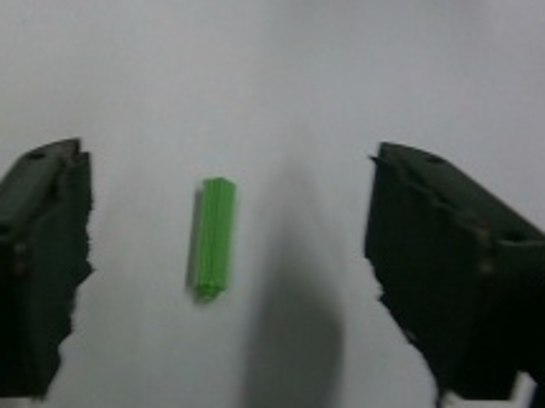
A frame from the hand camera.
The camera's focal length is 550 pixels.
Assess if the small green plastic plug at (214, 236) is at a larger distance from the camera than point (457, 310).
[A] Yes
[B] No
[A] Yes
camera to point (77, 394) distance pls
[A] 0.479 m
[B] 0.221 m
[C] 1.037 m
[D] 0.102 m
[D] 0.102 m
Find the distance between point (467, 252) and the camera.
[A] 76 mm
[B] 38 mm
[A] 76 mm
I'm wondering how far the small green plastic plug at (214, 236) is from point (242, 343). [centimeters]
2.2 cm.
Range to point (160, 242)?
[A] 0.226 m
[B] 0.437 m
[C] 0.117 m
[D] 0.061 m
[C] 0.117 m
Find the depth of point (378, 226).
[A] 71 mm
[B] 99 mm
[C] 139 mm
[B] 99 mm
